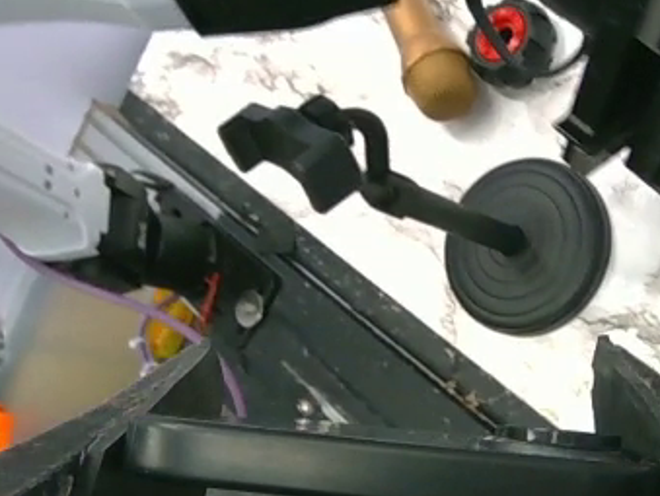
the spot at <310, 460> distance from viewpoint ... 9.1 centimeters
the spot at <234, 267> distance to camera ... 65.6 centimeters
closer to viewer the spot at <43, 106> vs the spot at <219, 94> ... the spot at <219, 94>
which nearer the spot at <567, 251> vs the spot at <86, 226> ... the spot at <567, 251>
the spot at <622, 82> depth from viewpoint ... 19.5 centimeters
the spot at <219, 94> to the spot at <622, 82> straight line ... 57.7 centimeters
